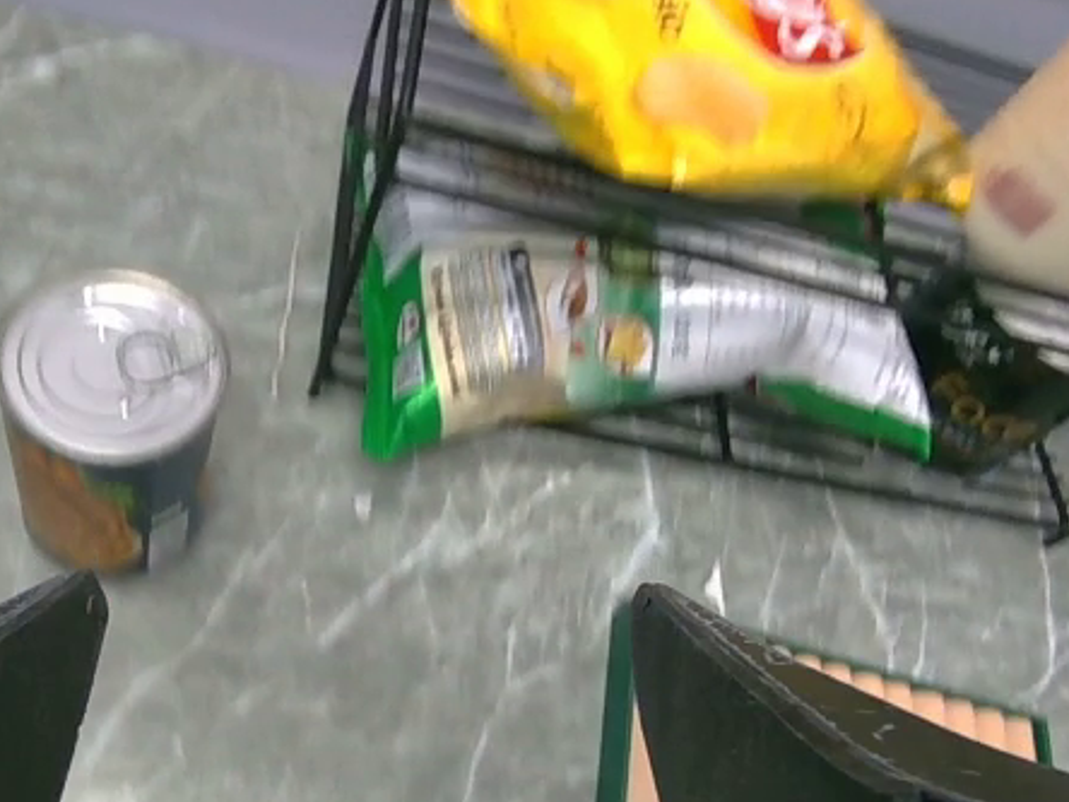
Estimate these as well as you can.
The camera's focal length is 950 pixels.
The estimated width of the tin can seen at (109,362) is 6.4 centimeters.
